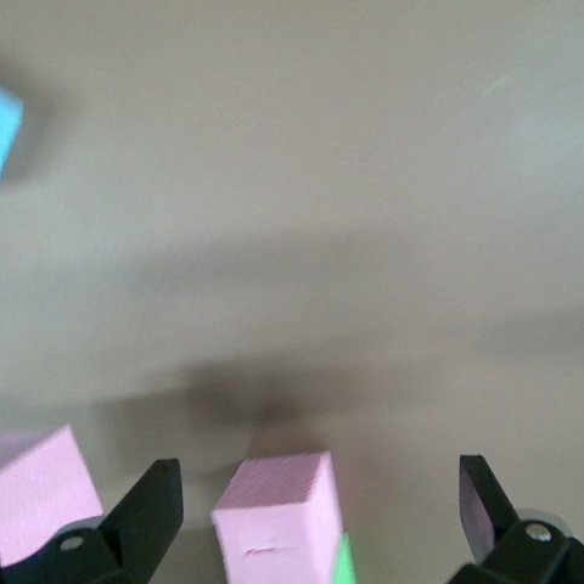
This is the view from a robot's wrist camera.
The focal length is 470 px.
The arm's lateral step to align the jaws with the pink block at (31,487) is 6.7 in to the left.
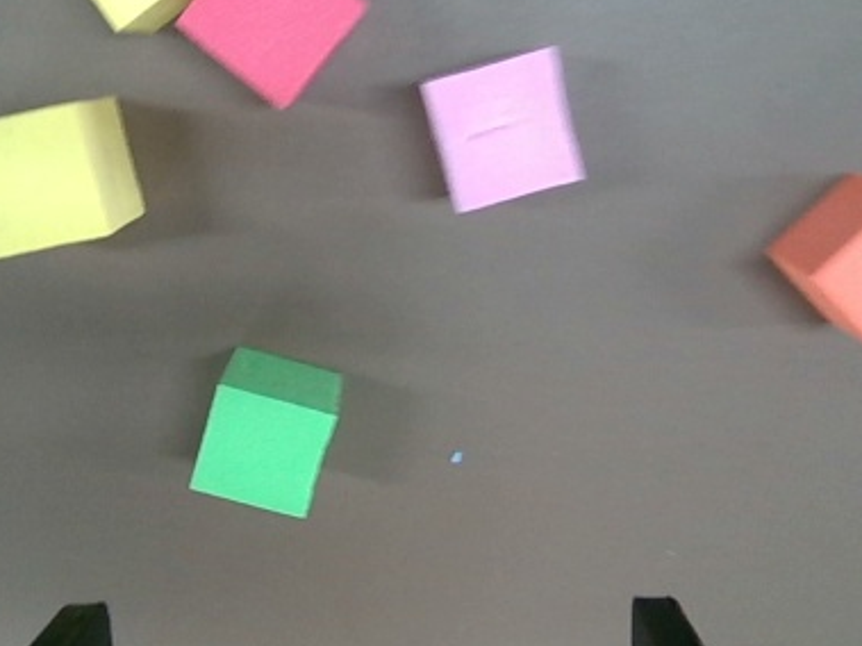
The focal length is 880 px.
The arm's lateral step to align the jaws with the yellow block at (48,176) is 6.4 in to the left.
